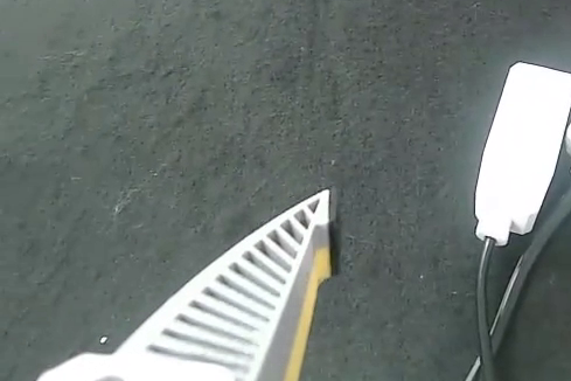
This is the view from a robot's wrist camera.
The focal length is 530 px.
narrower than 0.4 inches, the narrow socket at (526, 149)? Yes or no?

no

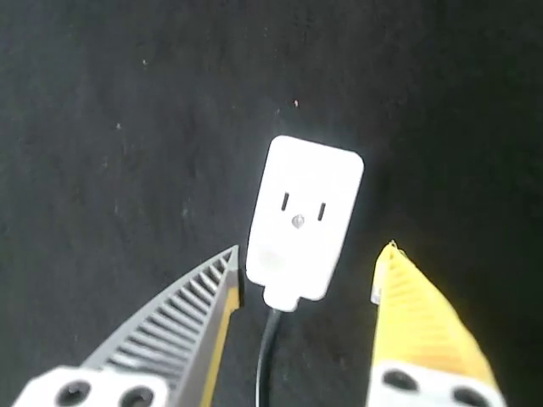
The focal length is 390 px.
narrower than 3 inches, the white outlet socket at (305, 217)? Yes or no?

yes

